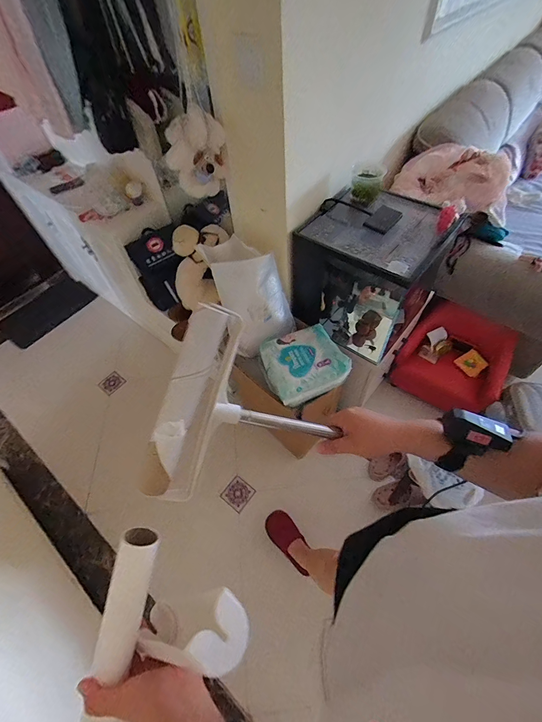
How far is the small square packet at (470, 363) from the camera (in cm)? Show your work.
Edge pixels: (462, 354), (481, 373)
Physical span: about 13.3 cm
Span in pixels = sqrt((481 - 462)^2 + (373 - 354)^2) = 27 px
Focal length: about 320 px
Depth = focal length * physical span / span in pixels = 320 * 13.3 / 27 = 157.6 cm
